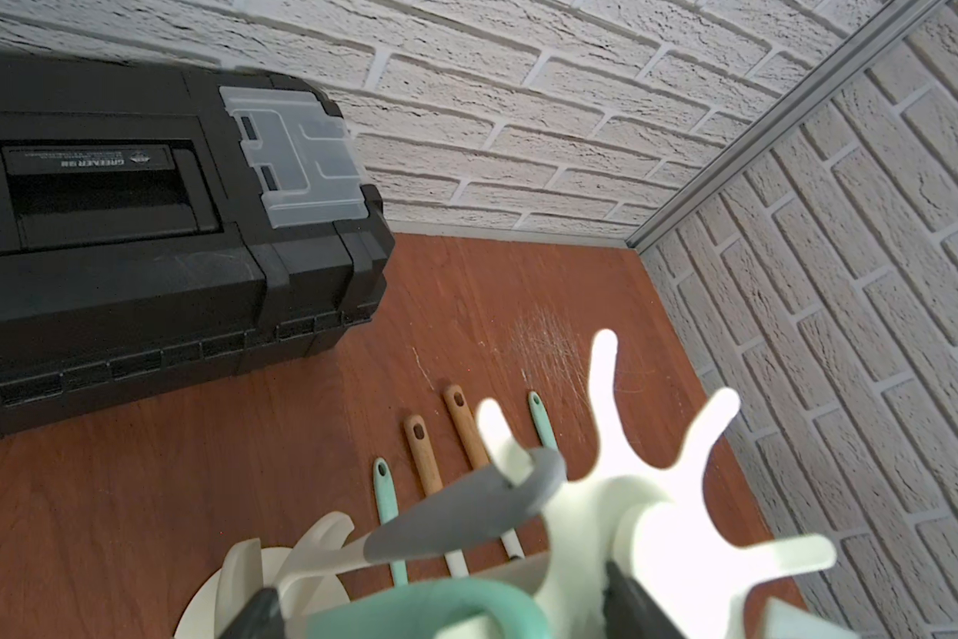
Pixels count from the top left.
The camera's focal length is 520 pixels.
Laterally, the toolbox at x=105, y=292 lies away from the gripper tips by 204mm to the left.
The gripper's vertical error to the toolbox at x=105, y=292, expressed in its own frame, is 44mm down.
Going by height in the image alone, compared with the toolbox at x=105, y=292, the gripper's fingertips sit lower.
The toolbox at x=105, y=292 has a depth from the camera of 308mm.
